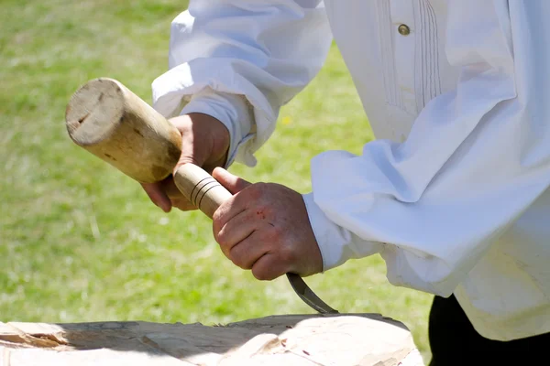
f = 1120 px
In this image, the depth of the curved chisel blade at column 309, row 295 is roughly 1.4 metres.
